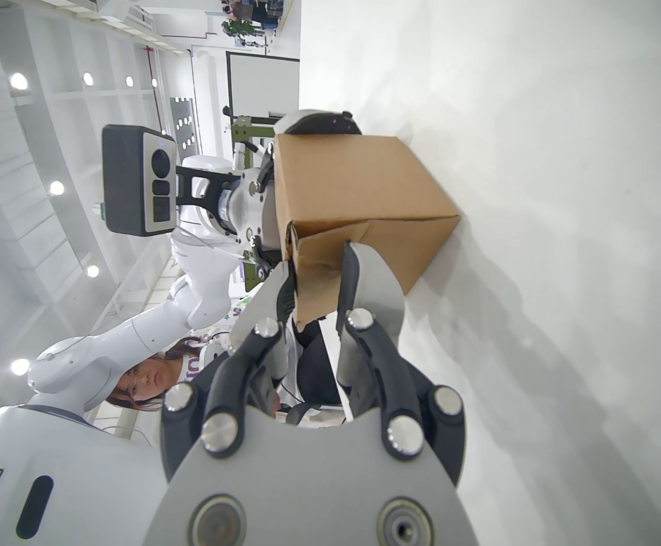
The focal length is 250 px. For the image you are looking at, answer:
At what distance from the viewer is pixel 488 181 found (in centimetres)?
9.8

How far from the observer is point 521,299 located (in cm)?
8.7

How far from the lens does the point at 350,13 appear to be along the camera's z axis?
21.8 cm

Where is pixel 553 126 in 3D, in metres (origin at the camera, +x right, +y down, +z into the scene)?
(0.071, -0.042, 0.071)

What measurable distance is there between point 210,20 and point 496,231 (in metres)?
6.551

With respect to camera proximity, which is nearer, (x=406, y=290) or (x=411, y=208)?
(x=411, y=208)

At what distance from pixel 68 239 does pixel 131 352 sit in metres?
5.130

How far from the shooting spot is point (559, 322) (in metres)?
0.074

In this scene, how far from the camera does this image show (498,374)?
97mm

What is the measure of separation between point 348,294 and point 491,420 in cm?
8.4

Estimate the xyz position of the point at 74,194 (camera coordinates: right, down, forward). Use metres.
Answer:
(-4.171, -1.083, 3.766)

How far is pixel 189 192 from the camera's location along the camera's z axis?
0.697 ft

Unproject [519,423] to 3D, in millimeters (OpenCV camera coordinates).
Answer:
(74, 63, 88)

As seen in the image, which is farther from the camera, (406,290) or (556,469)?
(406,290)

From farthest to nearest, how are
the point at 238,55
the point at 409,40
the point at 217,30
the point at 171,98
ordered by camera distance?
the point at 171,98, the point at 217,30, the point at 238,55, the point at 409,40

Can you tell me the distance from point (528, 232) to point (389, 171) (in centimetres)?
7.1

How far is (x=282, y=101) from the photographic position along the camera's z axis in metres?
1.314

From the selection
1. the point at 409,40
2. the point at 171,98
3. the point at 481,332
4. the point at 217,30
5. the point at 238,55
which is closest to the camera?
the point at 481,332

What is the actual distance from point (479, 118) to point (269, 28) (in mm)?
4902

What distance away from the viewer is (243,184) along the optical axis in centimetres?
20.8

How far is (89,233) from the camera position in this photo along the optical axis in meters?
4.072

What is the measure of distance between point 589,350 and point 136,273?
666.5cm

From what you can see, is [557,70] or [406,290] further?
[406,290]
